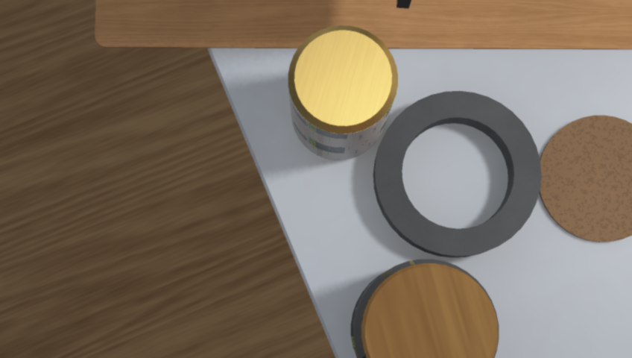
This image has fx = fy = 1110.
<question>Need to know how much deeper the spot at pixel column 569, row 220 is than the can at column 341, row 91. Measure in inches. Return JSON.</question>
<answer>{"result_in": 4.3}</answer>
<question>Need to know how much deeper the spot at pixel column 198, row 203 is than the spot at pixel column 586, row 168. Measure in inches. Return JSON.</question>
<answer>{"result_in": 33.7}</answer>
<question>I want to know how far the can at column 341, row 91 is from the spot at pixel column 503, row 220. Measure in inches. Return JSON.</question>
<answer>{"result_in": 6.4}</answer>
